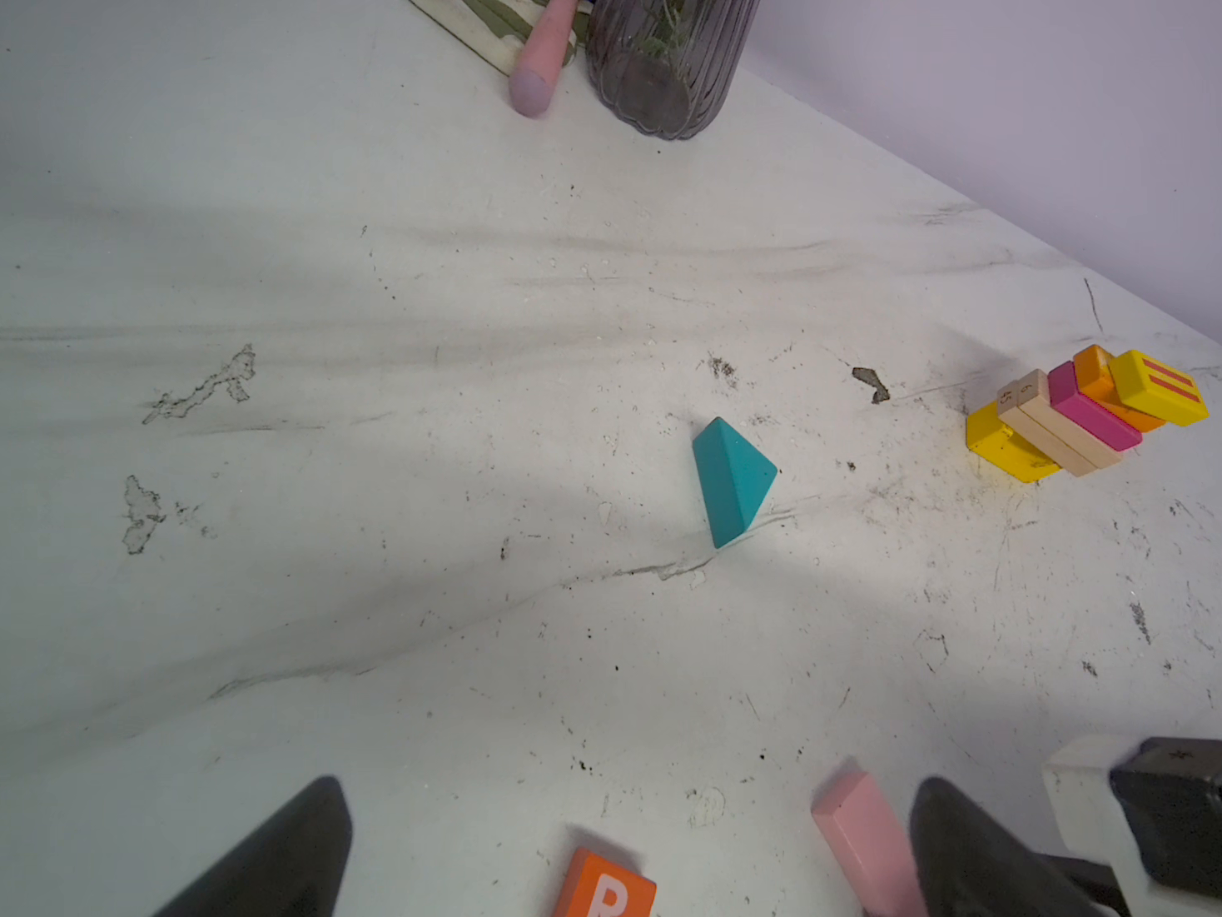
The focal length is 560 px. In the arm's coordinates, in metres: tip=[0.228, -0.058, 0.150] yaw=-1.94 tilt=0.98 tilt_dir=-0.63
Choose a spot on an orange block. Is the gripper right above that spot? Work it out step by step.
Orange block: pixel (603, 907)
Going straight down, the gripper lands at: (496, 806)
Offset right in the picture ≈ 0.037 m
Offset up in the picture ≈ -0.030 m
Picture right, in the arm's axes = (cos(yaw), sin(yaw)) = (cos(-1.94), sin(-1.94)) = (-0.361, -0.933)
Picture up, in the arm's axes = (-sin(yaw), cos(yaw)) = (0.933, -0.361)
Move = offset right × picture right + offset up × picture up = 0.037 × (-0.361, -0.933) + (-0.030) × (0.933, -0.361) = (-0.041, -0.024) m
Goal = tip + move = (0.228, -0.058) + (-0.041, -0.024) = (0.187, -0.082) m
Distance to move = √((-0.041)² + (-0.024)²) = 0.048 m
Lined up (within 0.02 m)? 0.048 ≥ 0.02, so no
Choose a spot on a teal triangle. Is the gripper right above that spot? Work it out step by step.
Teal triangle: pixel (736, 470)
Going straight down, the gripper lands at: (496, 806)
Offset right in the picture ≈ 0.097 m
Offset up in the picture ≈ 0.136 m
Picture right, in the arm's axes = (cos(yaw), sin(yaw)) = (cos(-1.94), sin(-1.94)) = (-0.361, -0.933)
Picture up, in the arm's axes = (-sin(yaw), cos(yaw)) = (0.933, -0.361)
Move = offset right × picture right + offset up × picture up = 0.097 × (-0.361, -0.933) + 0.136 × (0.933, -0.361) = (0.092, -0.140) m
Goal = tip + move = (0.228, -0.058) + (0.092, -0.140) = (0.320, -0.198) m
Distance to move = √(0.092² + (-0.140)²) = 0.168 m
Lined up (within 0.02 m)? 0.168 ≥ 0.02, so no
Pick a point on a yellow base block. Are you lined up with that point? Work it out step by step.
Yellow base block: pixel (996, 442)
Going straight down, the gripper lands at: (496, 806)
Offset right in the picture ≈ 0.320 m
Offset up in the picture ≈ 0.204 m
Picture right, in the arm's axes = (cos(yaw), sin(yaw)) = (cos(-1.94), sin(-1.94)) = (-0.361, -0.933)
Picture up, in the arm's axes = (-sin(yaw), cos(yaw)) = (0.933, -0.361)
Move = offset right × picture right + offset up × picture up = 0.320 × (-0.361, -0.933) + 0.204 × (0.933, -0.361) = (0.075, -0.372) m
Goal = tip + move = (0.228, -0.058) + (0.075, -0.372) = (0.303, -0.430) m
Distance to move = √(0.075² + (-0.372)²) = 0.379 m
Lined up (within 0.02 m)? 0.379 ≥ 0.02, so no
